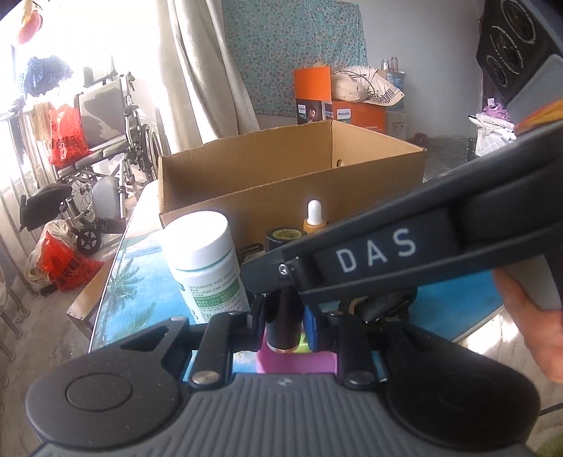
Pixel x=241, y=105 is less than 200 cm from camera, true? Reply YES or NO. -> YES.
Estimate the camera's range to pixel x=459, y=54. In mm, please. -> 2103 mm.
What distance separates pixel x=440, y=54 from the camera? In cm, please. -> 204.7 cm.
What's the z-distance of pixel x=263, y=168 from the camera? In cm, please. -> 44.8 cm.
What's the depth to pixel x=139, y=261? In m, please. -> 0.333 m.
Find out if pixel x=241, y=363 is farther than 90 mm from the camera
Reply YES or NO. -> YES.
